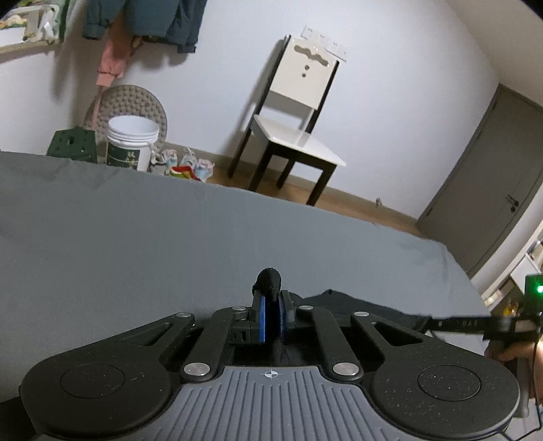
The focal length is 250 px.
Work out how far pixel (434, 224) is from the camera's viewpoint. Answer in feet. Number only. 7.2
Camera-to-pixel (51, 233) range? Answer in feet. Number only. 0.5
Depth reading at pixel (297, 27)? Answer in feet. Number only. 3.3
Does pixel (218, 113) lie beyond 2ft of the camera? yes
